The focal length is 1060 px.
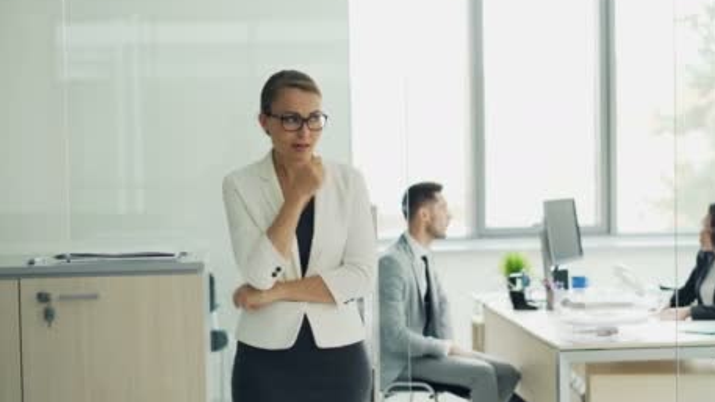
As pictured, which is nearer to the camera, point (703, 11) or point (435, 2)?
point (703, 11)

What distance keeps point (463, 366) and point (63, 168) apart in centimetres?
168

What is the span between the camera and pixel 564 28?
21.3 feet

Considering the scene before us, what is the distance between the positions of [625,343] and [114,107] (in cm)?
203

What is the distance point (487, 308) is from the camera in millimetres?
5105

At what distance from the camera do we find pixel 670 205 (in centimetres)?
609

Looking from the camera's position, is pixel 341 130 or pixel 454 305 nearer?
pixel 341 130

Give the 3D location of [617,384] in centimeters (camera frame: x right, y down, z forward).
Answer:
(97, 68, 391)

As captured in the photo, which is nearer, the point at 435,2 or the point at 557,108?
the point at 435,2

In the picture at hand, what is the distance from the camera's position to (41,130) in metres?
3.70

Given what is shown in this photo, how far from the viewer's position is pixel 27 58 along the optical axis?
3.68 m

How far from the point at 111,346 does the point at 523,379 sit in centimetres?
201

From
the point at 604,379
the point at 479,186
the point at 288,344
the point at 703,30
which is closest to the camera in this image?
the point at 288,344

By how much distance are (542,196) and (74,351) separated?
4047 mm

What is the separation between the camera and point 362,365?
276 cm

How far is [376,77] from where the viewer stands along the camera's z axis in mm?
3822

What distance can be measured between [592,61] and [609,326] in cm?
278

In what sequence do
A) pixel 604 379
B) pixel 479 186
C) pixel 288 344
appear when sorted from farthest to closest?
pixel 479 186, pixel 604 379, pixel 288 344

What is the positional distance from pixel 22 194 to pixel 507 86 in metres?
3.48

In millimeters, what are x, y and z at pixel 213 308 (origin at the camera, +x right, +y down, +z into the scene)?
(-506, 380, 3716)

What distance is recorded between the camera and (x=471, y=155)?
592cm

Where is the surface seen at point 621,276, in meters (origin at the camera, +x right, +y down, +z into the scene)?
(1.35, 0.38, 5.37)

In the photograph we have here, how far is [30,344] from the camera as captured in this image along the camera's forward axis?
2.91 meters
